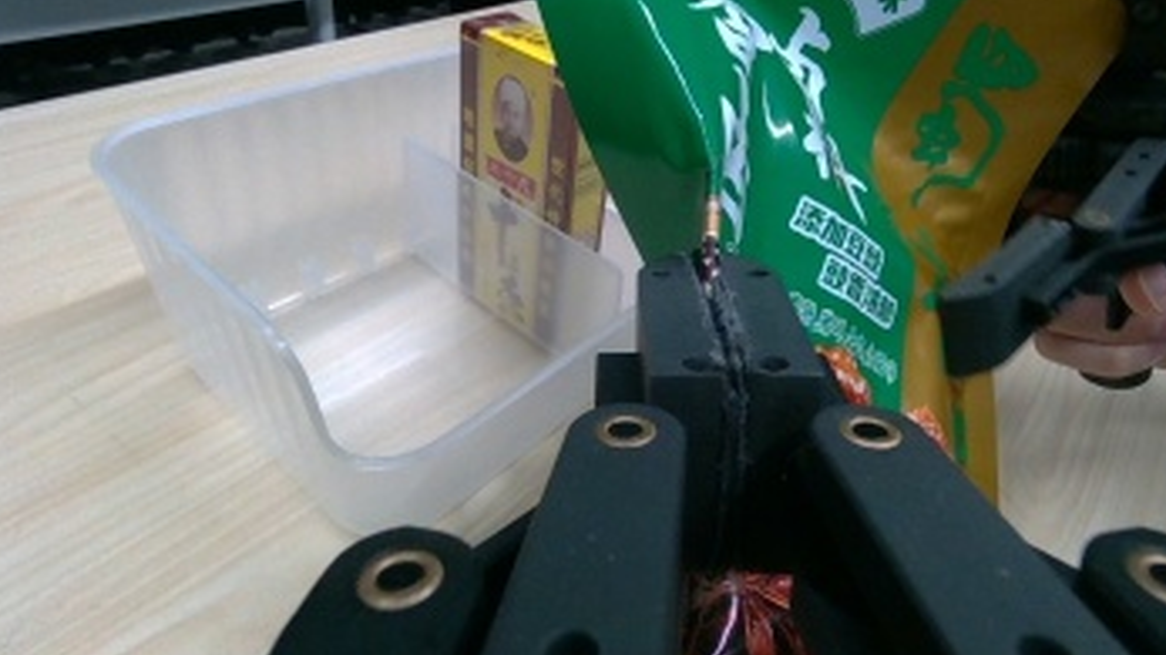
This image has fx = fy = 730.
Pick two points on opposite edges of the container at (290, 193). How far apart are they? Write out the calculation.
Physical span ≈ 16.3 cm
Opposite edges: (239, 100), (517, 459)
Span in pixels = √((517 − 239)² + (459 − 100)²) = 454 px
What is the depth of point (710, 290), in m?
0.097
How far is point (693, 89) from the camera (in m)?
0.114
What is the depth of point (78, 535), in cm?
21.7
